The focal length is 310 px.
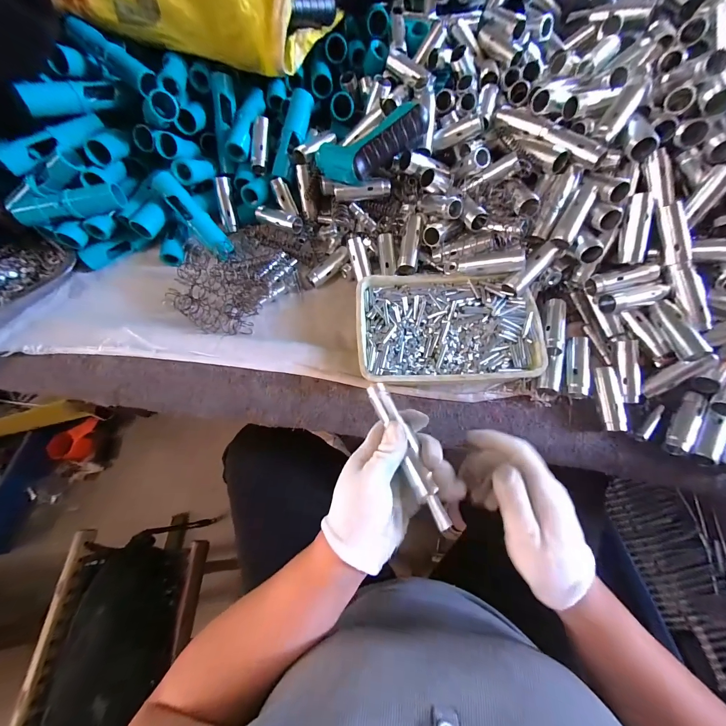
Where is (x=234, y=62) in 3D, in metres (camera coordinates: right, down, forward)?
(-0.172, -0.401, 0.416)

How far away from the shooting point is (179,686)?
0.839 feet

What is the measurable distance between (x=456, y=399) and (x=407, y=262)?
0.175 metres

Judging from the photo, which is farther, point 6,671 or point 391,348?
point 6,671

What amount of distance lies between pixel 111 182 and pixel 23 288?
0.623 ft

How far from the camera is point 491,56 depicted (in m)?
0.441

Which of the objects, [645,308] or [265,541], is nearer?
[645,308]

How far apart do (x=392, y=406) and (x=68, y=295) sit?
46.7 centimetres

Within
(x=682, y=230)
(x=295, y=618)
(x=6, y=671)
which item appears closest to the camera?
(x=295, y=618)

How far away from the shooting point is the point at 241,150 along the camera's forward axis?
420mm

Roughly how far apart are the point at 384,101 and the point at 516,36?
20.4 cm

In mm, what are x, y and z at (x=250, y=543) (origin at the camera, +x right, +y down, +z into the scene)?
(-179, 285, 492)

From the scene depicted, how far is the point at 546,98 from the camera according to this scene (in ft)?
1.174

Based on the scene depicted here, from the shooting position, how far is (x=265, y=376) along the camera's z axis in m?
0.371

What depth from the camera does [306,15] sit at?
42.1 centimetres

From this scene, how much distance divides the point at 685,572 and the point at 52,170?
1126 mm

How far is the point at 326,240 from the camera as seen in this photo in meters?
0.441

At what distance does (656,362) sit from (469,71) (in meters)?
0.432

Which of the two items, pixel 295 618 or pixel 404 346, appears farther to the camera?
pixel 404 346

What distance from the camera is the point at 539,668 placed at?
219mm

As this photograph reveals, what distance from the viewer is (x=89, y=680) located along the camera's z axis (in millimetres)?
476

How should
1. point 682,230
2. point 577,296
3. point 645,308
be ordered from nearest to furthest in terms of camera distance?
1. point 682,230
2. point 645,308
3. point 577,296

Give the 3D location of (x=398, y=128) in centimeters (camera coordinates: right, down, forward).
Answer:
(3.9, -26.3, 34.9)
